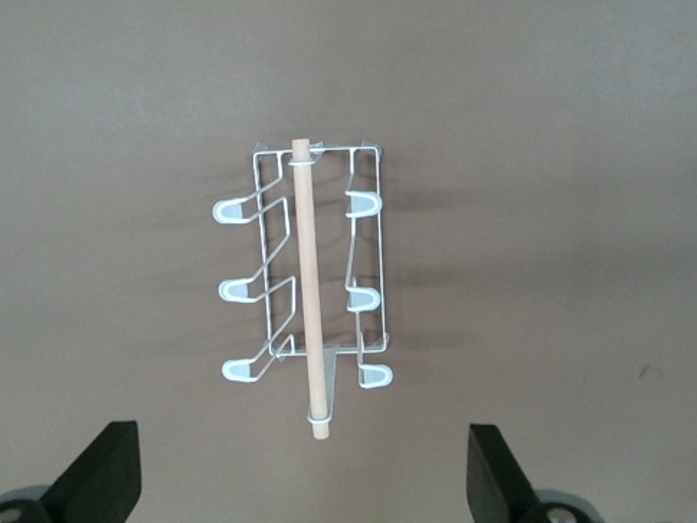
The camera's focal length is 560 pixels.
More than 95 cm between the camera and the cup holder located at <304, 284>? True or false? False
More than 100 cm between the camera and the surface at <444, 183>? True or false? False
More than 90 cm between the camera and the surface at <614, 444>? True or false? False
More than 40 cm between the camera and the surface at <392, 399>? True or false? True
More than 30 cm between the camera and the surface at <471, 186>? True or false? True
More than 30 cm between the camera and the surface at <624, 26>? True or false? True
